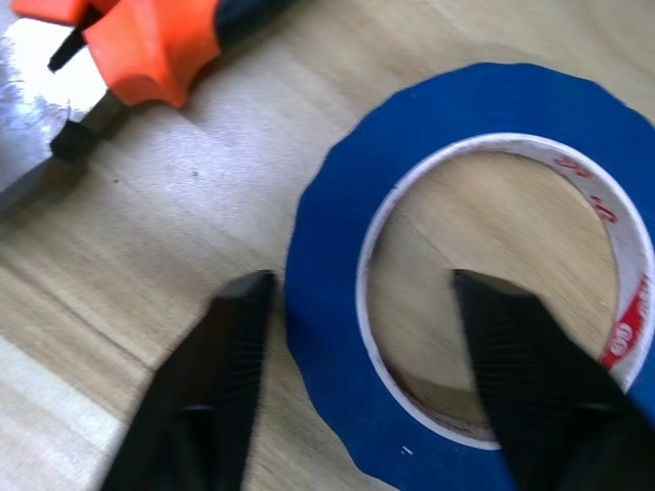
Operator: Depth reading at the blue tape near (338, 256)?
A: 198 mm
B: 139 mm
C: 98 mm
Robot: C
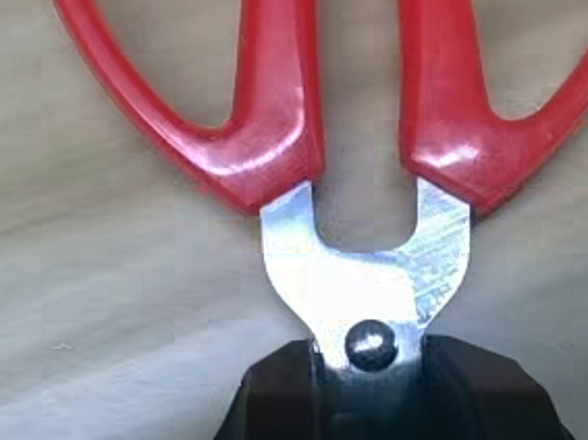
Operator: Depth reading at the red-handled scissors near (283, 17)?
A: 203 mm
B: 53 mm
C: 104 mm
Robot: C
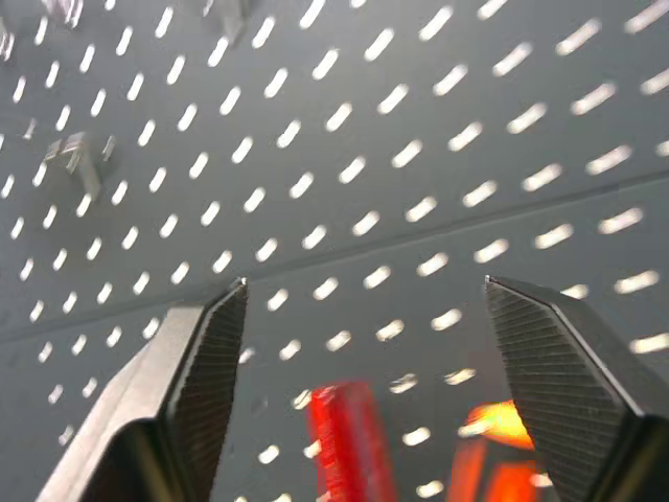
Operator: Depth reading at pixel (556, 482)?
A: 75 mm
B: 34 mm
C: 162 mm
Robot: A
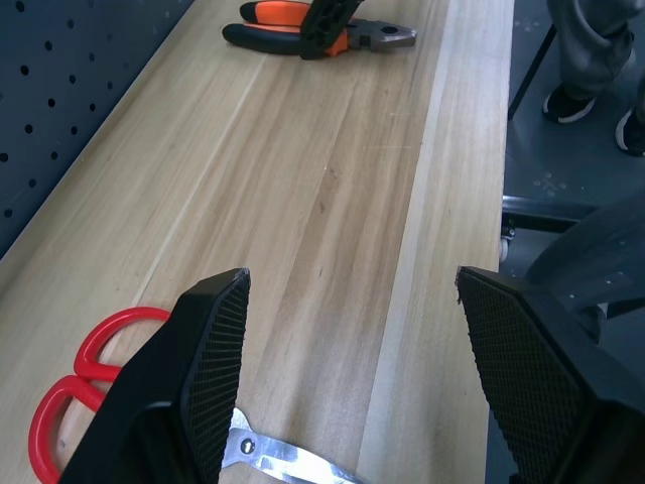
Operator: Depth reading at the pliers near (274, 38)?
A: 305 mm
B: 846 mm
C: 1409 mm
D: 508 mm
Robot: A
